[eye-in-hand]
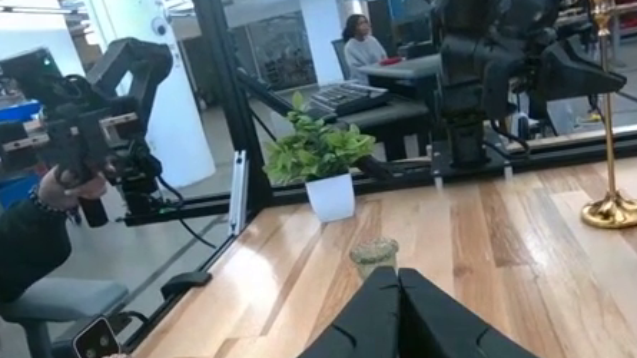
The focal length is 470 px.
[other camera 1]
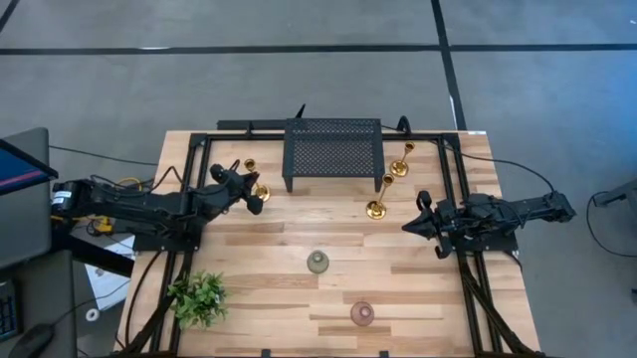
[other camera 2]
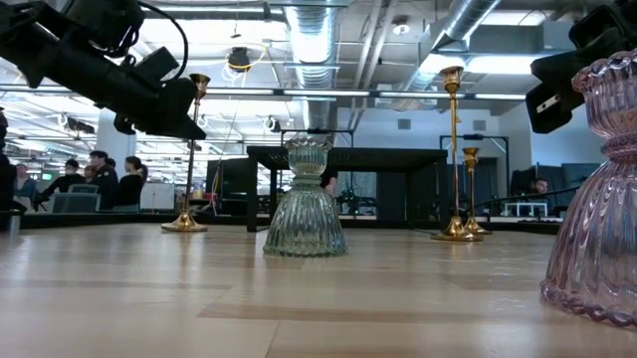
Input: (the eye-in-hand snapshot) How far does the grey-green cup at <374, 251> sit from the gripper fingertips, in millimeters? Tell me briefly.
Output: The fingertips are 249 millimetres from the grey-green cup at <374, 251>.
